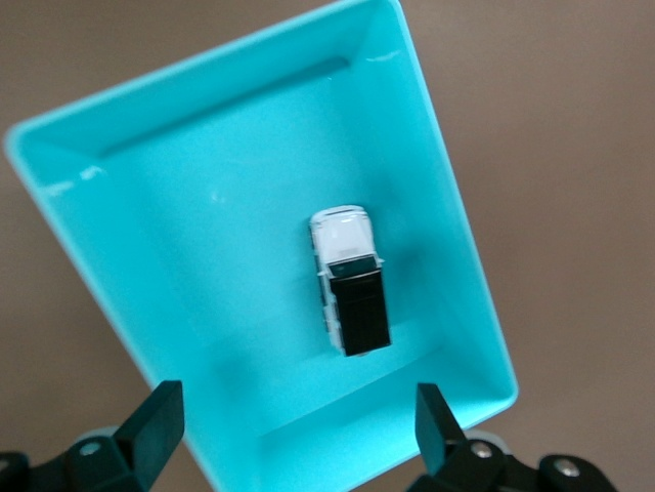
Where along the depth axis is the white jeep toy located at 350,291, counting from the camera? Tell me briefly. The camera is 0.333 meters from the white jeep toy located at 350,291.
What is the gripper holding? The gripper isn't holding anything.
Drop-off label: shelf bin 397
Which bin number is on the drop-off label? The drop-off label says bin 397.
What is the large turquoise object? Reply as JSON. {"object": "tray"}
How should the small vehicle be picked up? Gently, by its sides
